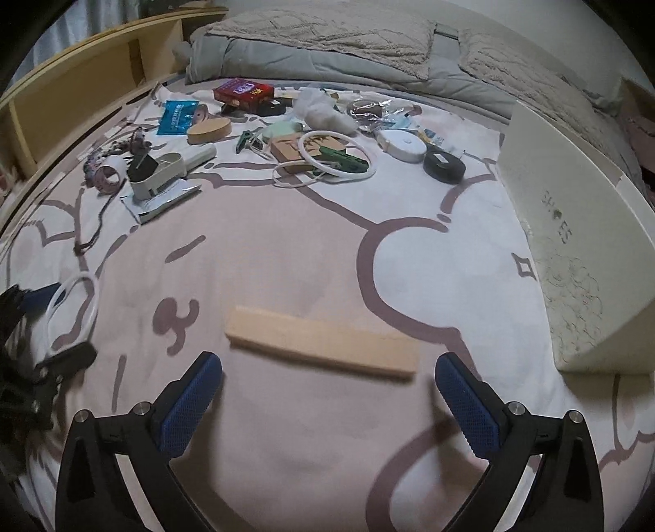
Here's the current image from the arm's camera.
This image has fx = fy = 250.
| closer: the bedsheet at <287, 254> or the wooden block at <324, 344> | The wooden block |
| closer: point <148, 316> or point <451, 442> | Point <451, 442> |
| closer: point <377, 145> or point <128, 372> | Point <128, 372> |
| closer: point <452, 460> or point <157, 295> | Point <452, 460> |
